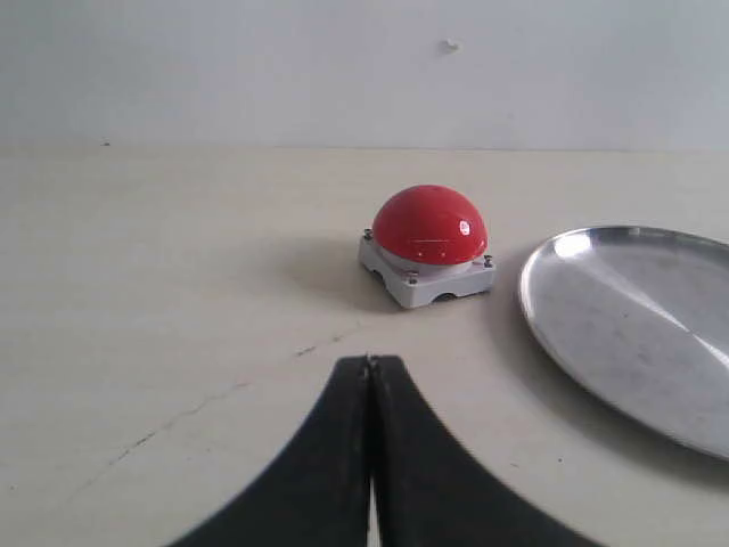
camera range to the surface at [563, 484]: 31.6cm.
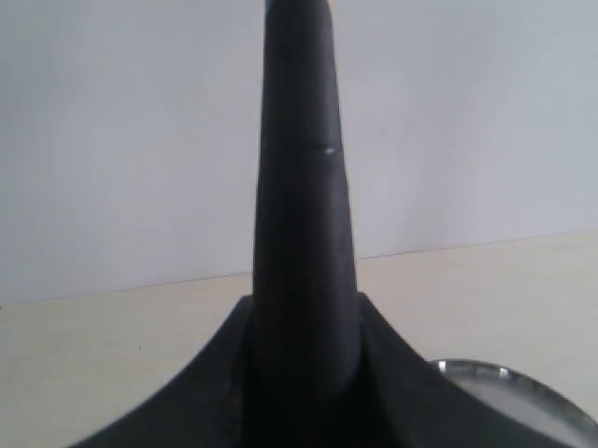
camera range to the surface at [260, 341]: 8.8cm.
